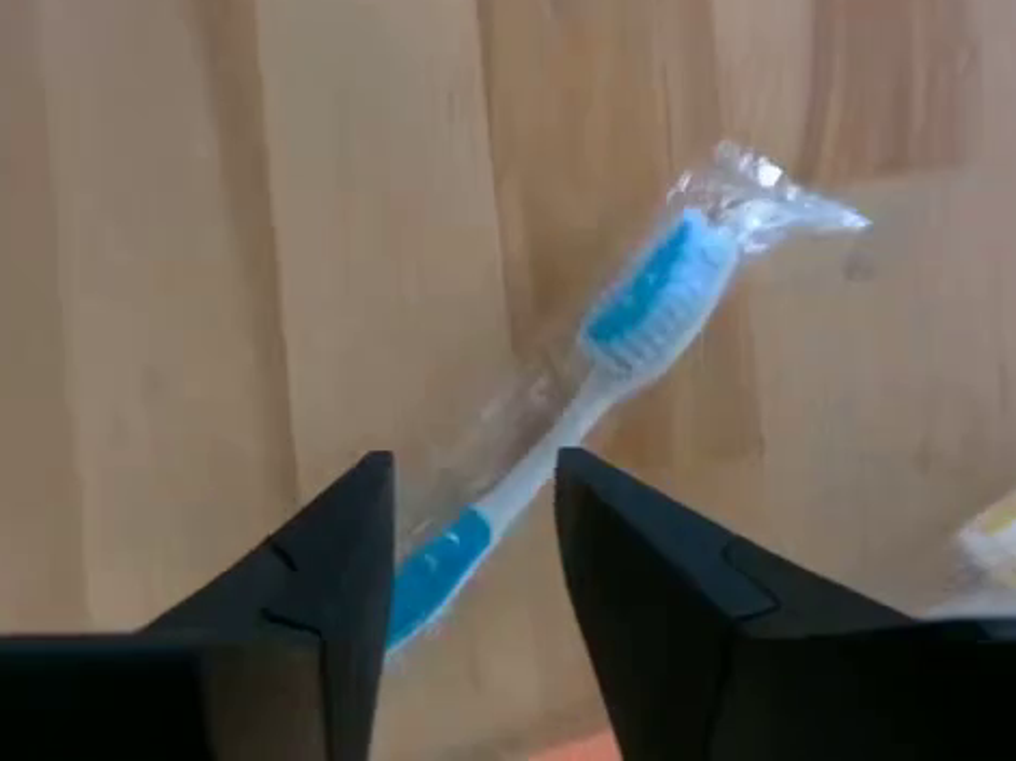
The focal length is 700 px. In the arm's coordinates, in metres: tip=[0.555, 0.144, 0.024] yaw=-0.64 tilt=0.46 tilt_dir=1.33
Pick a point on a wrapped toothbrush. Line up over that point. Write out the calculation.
Wrapped toothbrush: at (600, 406)
Where the gripper would land: (498, 474)
Offset right in the image ≈ 0.018 m
Offset up in the image ≈ 0.013 m
Image right, in the arm's axes = (cos(yaw), sin(yaw)) = (cos(-0.64), sin(-0.64)) = (0.802, -0.597)
Image up, in the arm's axes = (-sin(yaw), cos(yaw)) = (0.597, 0.802)
Move = offset right · image right + offset up · image up = 0.018 · (0.802, -0.597) + 0.013 · (0.597, 0.802) = (0.022, 0.000) m
Goal = tip + move = (0.555, 0.144) + (0.022, 0.000) = (0.577, 0.144) m
Distance to move = √(0.022² + 0.000²) = 0.022 m
Lined up already (within 0.02 m)? 0.022 ≥ 0.02, so no
